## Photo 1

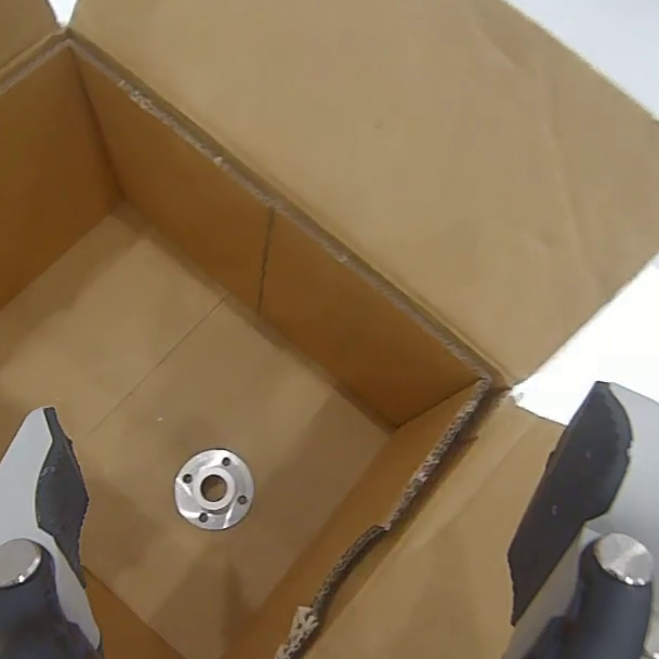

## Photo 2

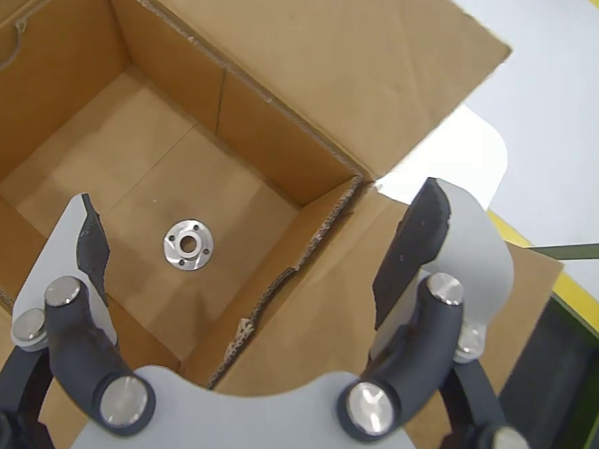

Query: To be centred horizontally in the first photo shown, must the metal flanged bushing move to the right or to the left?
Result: right
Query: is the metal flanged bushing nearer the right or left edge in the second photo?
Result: left
